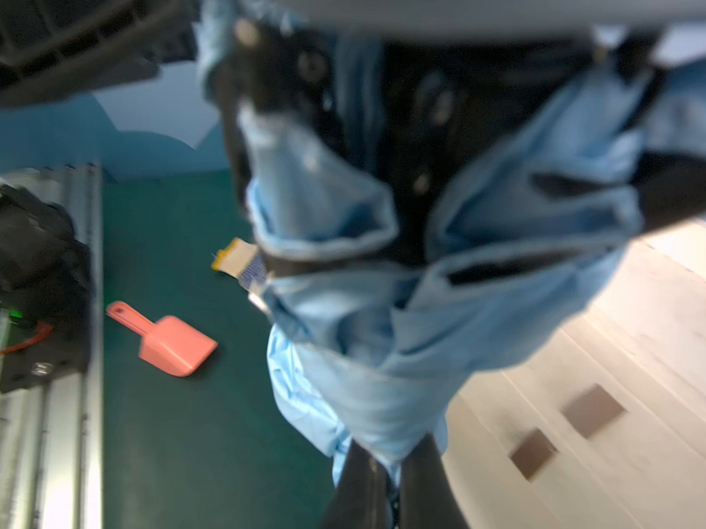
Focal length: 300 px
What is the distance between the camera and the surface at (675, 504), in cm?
Looks like 18.2 centimeters.

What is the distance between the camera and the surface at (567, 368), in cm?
Looks like 22.0 centimeters.

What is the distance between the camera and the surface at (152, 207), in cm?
Looks like 58.3 centimeters.

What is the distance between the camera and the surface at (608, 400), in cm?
Looks like 20.0 centimeters.

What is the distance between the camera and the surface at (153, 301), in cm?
Looks like 45.0 centimeters.

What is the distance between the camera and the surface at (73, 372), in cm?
Looks like 37.0 centimeters.

